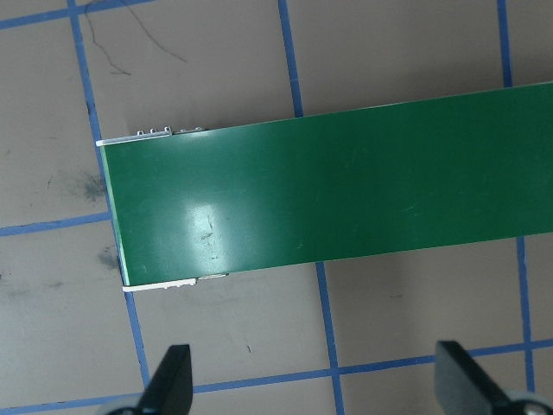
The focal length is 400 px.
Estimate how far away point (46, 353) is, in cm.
51.0
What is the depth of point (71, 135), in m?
0.478
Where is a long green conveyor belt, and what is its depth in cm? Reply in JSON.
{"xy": [452, 170], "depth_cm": 40.7}
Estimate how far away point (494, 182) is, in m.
0.409
